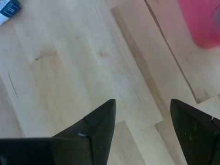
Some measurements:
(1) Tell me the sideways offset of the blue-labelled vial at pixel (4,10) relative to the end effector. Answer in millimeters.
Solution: Left 178mm.
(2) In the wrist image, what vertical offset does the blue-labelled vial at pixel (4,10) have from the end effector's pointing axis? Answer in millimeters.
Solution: Up 76mm.
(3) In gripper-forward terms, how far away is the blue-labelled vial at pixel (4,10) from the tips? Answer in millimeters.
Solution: 119mm.
